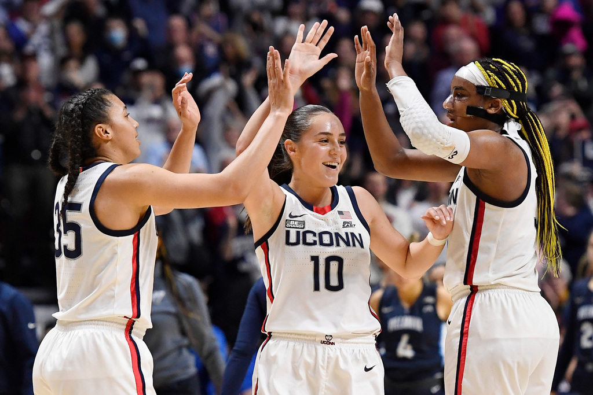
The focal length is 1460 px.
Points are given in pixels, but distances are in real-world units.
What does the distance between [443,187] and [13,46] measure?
688cm

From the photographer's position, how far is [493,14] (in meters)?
29.1

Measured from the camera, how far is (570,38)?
27062mm

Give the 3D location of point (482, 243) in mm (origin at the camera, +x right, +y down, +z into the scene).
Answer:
(998, 248, 7824)

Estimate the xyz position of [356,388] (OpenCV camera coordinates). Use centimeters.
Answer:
(31, 98, 744)

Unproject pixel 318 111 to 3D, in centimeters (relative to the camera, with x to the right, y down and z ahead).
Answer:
(13, -50, 841)

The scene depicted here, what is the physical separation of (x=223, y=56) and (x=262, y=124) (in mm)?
15786

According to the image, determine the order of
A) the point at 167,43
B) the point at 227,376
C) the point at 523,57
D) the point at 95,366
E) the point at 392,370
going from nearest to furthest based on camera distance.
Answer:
1. the point at 95,366
2. the point at 227,376
3. the point at 392,370
4. the point at 167,43
5. the point at 523,57

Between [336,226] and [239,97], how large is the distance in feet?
49.6

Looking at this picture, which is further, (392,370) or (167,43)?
(167,43)

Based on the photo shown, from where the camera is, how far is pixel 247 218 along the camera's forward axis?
839cm

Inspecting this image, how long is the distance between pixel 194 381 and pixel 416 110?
5480mm

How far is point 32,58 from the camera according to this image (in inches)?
784

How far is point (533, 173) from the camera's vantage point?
8008 millimetres

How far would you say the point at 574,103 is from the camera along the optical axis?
23891 mm

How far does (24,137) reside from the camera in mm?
18422

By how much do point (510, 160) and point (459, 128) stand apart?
68cm

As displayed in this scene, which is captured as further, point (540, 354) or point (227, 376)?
point (227, 376)

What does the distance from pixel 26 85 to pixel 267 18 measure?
716cm

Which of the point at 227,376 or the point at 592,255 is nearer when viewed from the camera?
the point at 227,376

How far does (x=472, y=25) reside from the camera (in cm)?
2669

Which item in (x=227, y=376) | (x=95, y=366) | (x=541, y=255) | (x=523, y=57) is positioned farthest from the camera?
(x=523, y=57)

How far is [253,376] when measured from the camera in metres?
7.77
